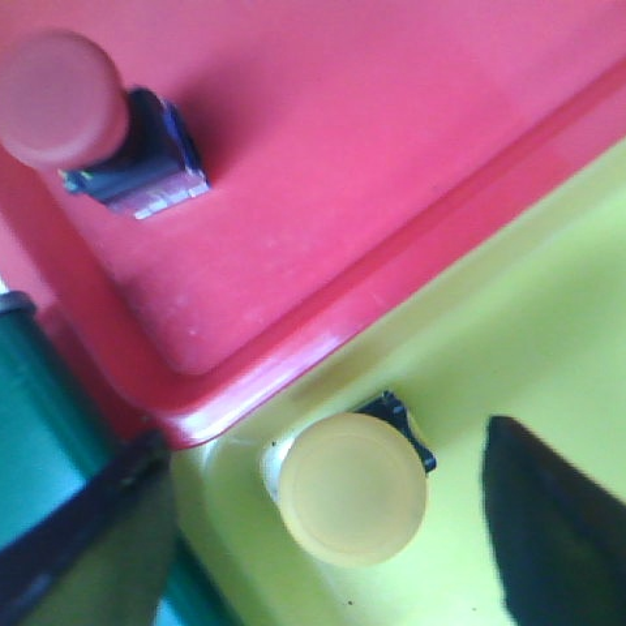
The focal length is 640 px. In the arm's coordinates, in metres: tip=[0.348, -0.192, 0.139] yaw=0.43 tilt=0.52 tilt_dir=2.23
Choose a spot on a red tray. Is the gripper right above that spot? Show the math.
Red tray: at (373, 136)
Where the gripper would land: (359, 450)
Error right in the image ≈ 0.002 m
Error up in the image ≈ 0.110 m
Image right, in the arm's axes = (cos(yaw), sin(yaw)) = (cos(0.43), sin(0.43)) = (0.909, 0.417)
Image up, in the arm's axes = (-sin(yaw), cos(yaw)) = (-0.417, 0.909)
Move = error right × image right + error up × image up = 0.002 × (0.909, 0.417) + 0.110 × (-0.417, 0.909) = (-0.044, 0.101) m
New position = tip + move = (0.348, -0.192) + (-0.044, 0.101) = (0.304, -0.091) m
Length of the move = √((-0.044)² + 0.101²) = 0.110 m
Lined up (within 0.02 m)? 0.110 ≥ 0.02, so no
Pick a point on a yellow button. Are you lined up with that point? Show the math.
Yellow button: at (354, 483)
Where the gripper would land: (359, 450)
Error right in the image ≈ -0.002 m
Error up in the image ≈ -0.008 m
Image right, in the arm's axes = (cos(yaw), sin(yaw)) = (cos(0.43), sin(0.43)) = (0.909, 0.417)
Image up, in the arm's axes = (-sin(yaw), cos(yaw)) = (-0.417, 0.909)
Move = error right × image right + error up × image up = -0.002 × (0.909, 0.417) + (-0.008) × (-0.417, 0.909) = (0.002, -0.008) m
New position = tip + move = (0.348, -0.192) + (0.002, -0.008) = (0.350, -0.200) m
Length of the move = √(0.002² + (-0.008)²) = 0.008 m
Lined up (within 0.02 m)? 0.008 < 0.02, so yes
